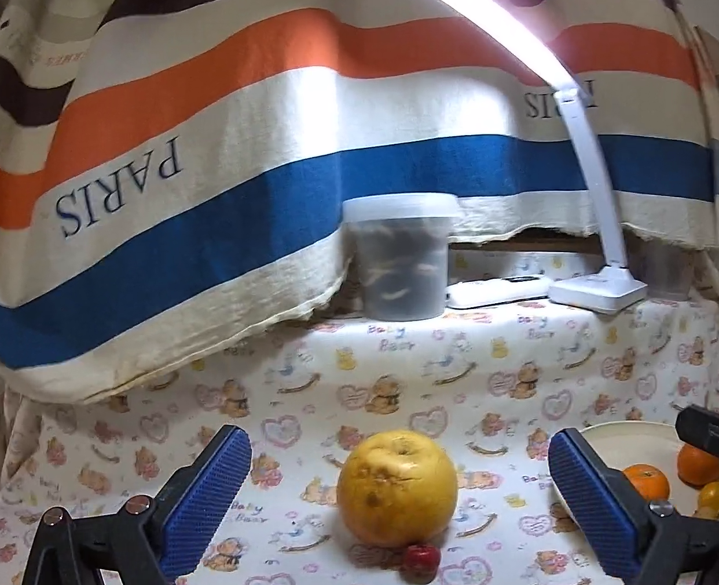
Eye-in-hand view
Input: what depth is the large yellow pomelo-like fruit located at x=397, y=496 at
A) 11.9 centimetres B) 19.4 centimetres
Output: B
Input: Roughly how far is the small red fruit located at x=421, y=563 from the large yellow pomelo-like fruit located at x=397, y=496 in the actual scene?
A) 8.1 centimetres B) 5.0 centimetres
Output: B
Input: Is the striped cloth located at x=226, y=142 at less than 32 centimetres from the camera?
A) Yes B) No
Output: A
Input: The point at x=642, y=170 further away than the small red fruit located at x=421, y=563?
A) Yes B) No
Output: A
